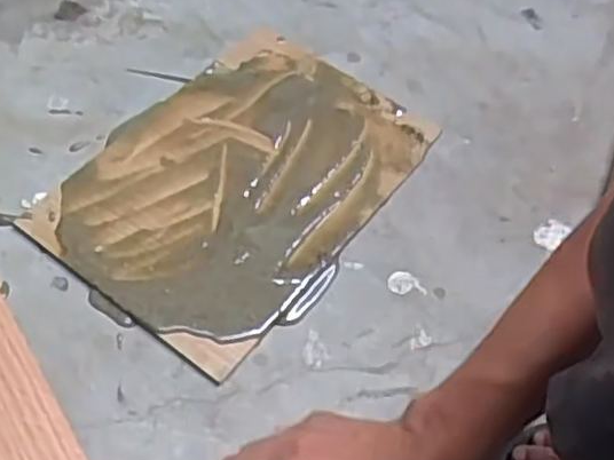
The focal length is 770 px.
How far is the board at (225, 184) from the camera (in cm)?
70.3
